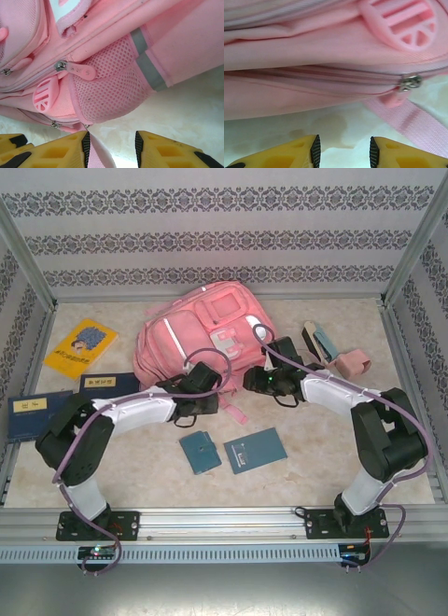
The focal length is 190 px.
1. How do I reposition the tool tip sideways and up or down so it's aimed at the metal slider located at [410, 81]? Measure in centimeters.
Right by 3.7 centimeters and up by 2.3 centimeters
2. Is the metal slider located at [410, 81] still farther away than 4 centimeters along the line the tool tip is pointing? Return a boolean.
False
